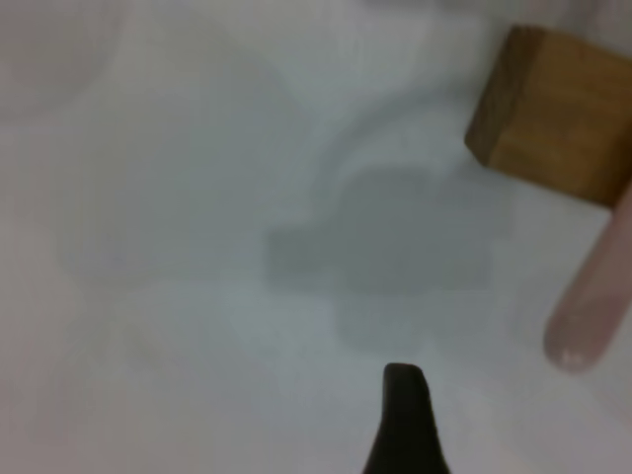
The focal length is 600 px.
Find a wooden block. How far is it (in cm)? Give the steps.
Position in the image: (551, 125)
Opposite edges: (539, 183), (589, 46)
Apparent span = sqrt((589 - 539)^2 + (183 - 46)^2) = 146 px
Physical span: about 3.3 cm
Depth = focal length * physical span / apparent span = 600 * 3.3 / 146 = 13.6 cm
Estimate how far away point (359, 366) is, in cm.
19.2
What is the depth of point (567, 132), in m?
0.146
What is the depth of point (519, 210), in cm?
17.1
